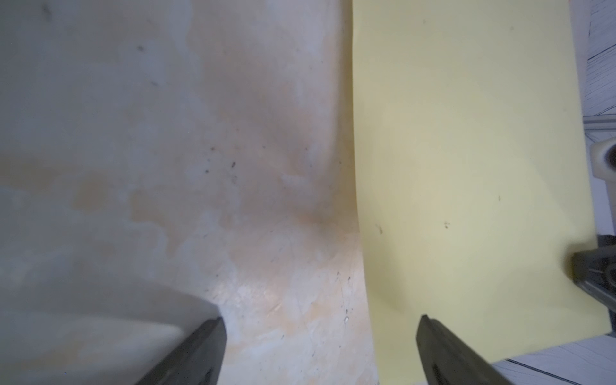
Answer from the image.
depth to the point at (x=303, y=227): 4.2 in
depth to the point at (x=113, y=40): 2.3 in
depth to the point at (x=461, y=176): 5.5 in
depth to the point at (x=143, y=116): 2.6 in
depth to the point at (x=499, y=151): 5.7 in
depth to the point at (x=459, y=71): 5.0 in
